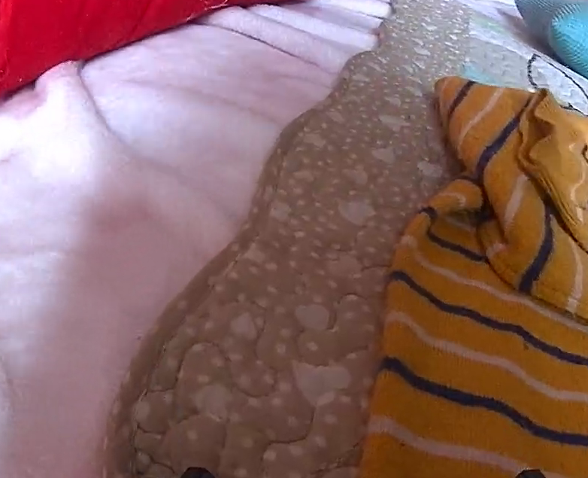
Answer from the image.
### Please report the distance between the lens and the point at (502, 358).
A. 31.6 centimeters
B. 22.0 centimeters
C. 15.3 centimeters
C. 15.3 centimeters

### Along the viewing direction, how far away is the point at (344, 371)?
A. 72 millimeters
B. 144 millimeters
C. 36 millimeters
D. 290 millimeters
B. 144 millimeters

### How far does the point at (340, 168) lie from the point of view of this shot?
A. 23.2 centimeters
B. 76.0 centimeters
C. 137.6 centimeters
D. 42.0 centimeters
A. 23.2 centimeters

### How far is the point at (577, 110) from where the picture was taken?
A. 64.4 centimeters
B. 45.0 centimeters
B. 45.0 centimeters

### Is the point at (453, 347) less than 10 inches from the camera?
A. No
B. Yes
B. Yes

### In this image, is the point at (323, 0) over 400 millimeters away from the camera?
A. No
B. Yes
B. Yes

